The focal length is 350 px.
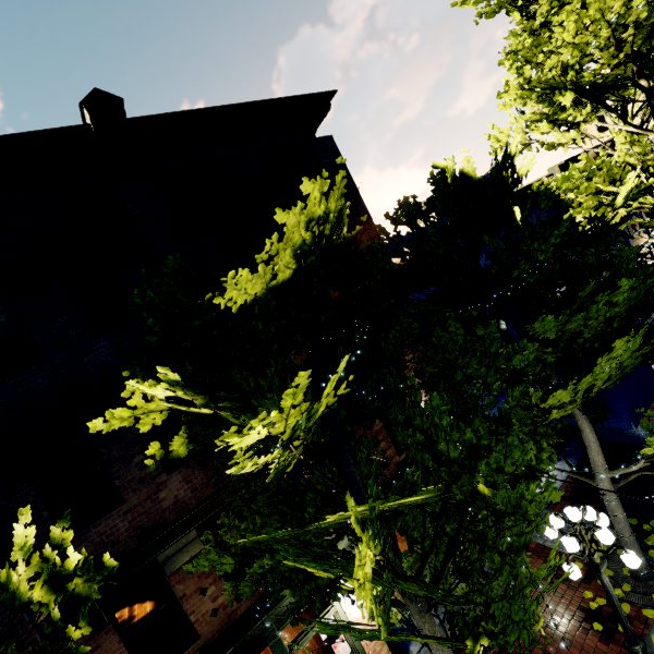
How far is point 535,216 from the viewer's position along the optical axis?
16.9 m

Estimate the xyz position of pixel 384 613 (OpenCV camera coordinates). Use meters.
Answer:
(0.51, 2.54, 3.15)

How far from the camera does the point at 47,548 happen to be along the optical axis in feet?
9.70

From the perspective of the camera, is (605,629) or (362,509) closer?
(362,509)

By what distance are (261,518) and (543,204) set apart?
23.7ft

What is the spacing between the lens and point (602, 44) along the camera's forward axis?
10.7 meters

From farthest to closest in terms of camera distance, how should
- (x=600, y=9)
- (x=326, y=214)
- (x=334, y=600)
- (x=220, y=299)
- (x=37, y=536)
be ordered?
(x=600, y=9) > (x=37, y=536) > (x=334, y=600) > (x=326, y=214) > (x=220, y=299)

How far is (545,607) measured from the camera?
8581 millimetres

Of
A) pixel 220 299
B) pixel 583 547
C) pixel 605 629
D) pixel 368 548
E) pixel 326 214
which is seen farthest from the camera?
pixel 605 629

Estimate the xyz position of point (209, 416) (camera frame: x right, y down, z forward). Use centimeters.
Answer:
(-138, 106, 410)

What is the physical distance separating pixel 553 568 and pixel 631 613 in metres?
4.74

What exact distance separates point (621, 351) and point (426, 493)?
5.67 metres

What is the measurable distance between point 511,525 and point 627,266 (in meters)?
5.19

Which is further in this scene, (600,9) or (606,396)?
(600,9)

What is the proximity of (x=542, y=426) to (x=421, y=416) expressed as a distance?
574cm

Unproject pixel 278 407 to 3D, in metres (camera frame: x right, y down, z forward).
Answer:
(-0.54, 0.89, 3.89)

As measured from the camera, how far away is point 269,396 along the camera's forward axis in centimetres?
467

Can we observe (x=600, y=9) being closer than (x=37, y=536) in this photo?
No

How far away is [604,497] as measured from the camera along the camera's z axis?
26.8 ft

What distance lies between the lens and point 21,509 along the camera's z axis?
3.10 meters

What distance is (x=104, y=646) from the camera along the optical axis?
6056mm

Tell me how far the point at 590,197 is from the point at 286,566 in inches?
547

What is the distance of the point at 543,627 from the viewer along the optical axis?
821 centimetres
